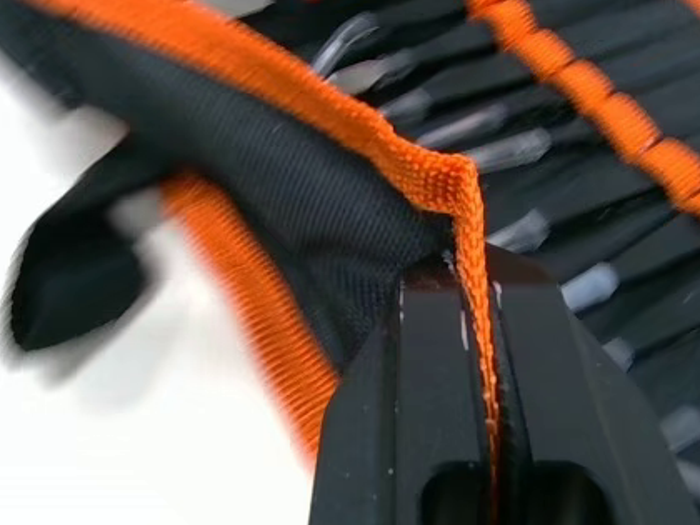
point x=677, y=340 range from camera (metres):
0.140
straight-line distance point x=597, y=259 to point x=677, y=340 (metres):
0.024
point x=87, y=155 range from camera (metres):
0.132
